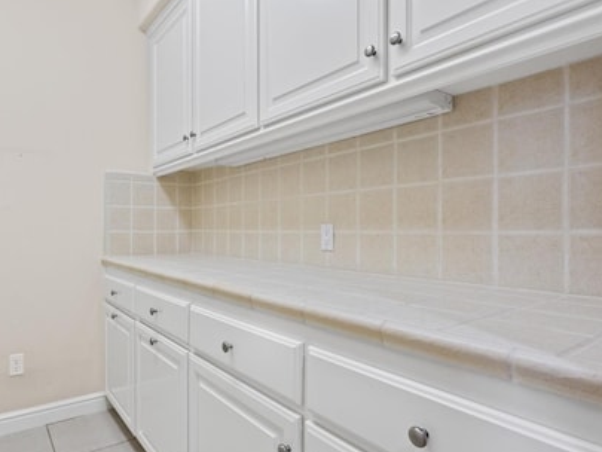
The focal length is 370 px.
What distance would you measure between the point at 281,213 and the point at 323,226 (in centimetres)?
27

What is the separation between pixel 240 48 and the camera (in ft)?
4.73

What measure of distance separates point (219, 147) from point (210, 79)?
0.32 m

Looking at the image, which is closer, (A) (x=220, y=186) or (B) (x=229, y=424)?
(B) (x=229, y=424)

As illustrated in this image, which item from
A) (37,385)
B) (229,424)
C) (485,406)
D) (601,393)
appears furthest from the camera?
(37,385)

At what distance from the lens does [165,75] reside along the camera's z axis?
6.44 feet

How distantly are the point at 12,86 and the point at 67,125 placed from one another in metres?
0.30

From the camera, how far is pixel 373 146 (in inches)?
53.6

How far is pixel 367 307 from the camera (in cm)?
79

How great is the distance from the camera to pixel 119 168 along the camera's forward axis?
2.06 meters

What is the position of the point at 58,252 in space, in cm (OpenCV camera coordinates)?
(-133, 14, 183)

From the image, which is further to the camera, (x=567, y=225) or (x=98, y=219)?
(x=98, y=219)

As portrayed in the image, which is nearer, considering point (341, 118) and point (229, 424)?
point (229, 424)

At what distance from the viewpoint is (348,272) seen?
4.48 feet

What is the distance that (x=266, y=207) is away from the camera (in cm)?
178

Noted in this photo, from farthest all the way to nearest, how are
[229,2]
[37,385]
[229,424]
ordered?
[37,385], [229,2], [229,424]

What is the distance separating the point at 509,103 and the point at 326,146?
0.62 metres

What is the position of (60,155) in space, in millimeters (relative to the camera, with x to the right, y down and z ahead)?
(-1317, -387, 1832)

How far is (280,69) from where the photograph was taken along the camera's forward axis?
1.27m

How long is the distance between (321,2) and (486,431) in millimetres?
1104

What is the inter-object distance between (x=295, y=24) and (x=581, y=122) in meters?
0.80

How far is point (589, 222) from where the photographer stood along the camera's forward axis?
3.15 feet

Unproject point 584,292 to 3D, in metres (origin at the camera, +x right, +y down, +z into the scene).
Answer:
(0.62, 0.15, 0.96)
